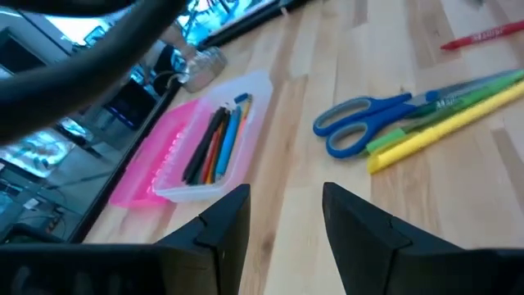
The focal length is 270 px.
Query: Camera's-eye view: which sideways move, left or right, would risk hitting the yellow pencil at (381, 159)?
Result: Right
Query: In a horizontally flipped copy of this photo, which side of the green pen at (501, 83) would the yellow pencil at (381, 159) be on: right or left?
Result: Right
Query: Suppose a hand presses on the camera-view left side of the green pen at (501, 83) and shoves it sideways; will the green pen at (501, 83) go away from the gripper or toward the gripper?
Result: Away from the gripper
